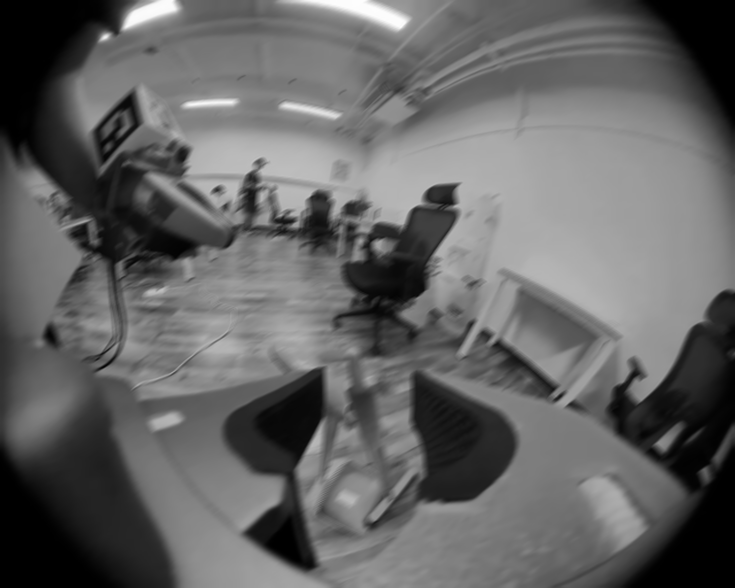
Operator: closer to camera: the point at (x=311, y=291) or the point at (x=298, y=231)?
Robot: point at (x=311, y=291)
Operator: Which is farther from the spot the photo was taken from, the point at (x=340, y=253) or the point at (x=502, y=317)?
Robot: point at (x=340, y=253)
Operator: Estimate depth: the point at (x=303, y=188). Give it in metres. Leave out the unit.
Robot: 4.04
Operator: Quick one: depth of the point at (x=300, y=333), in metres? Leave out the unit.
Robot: 1.15
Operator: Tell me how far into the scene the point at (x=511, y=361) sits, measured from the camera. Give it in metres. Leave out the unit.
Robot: 1.17
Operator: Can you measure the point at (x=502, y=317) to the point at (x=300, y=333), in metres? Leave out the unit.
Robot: 1.68
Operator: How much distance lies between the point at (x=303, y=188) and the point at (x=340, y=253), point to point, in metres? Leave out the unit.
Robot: 2.58
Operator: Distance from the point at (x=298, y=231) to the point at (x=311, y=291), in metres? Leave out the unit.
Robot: 3.47
